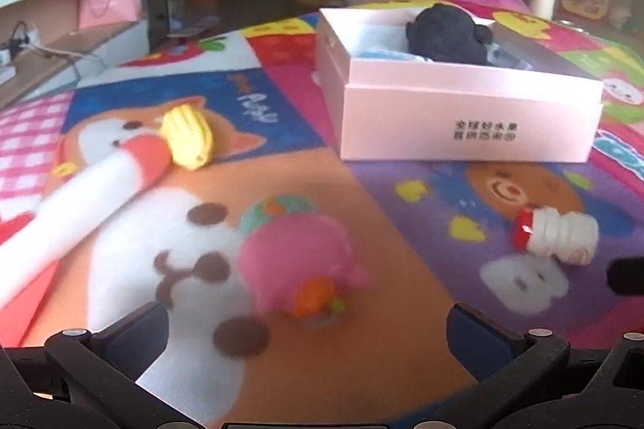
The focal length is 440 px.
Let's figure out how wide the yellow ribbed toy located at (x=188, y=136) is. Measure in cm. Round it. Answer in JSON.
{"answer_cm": 3}
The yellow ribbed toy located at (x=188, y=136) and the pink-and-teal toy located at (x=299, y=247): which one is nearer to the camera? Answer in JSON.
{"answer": "pink-and-teal toy"}
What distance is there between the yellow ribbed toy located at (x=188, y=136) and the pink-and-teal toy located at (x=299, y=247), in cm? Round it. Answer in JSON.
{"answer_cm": 13}
